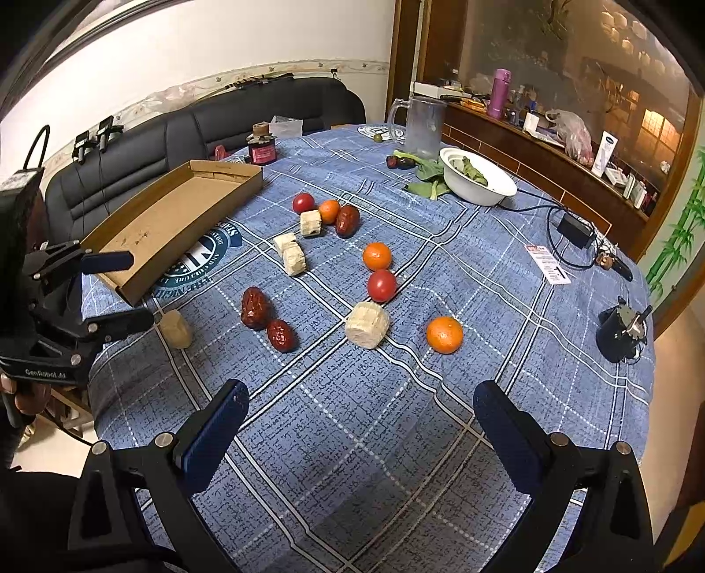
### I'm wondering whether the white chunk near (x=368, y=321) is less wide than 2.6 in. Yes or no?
Yes.

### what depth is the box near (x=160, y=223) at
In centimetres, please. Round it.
Maybe 34 cm.

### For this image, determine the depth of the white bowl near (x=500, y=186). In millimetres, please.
It's about 411 mm away.

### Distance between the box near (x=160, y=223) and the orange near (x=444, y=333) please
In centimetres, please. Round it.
Just about 44 cm.

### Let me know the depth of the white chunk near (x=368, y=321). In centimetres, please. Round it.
Looks like 22 cm.

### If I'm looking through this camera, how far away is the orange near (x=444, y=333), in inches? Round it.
Somewhere near 9 in.

